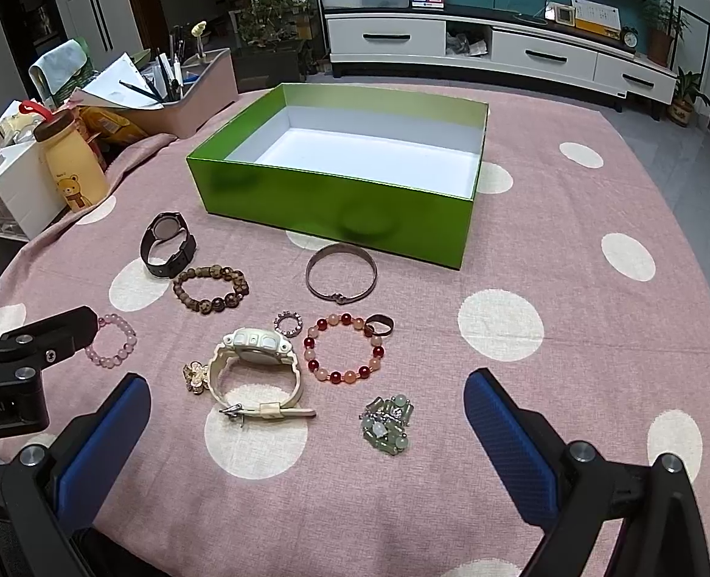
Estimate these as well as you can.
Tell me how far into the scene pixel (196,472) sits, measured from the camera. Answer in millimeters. Approximately 213mm.
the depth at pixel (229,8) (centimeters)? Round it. Approximately 297cm.
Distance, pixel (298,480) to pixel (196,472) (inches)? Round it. Approximately 3in.
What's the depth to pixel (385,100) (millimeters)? Approximately 421mm.
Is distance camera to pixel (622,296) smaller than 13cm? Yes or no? No.
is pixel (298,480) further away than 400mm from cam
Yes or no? No.
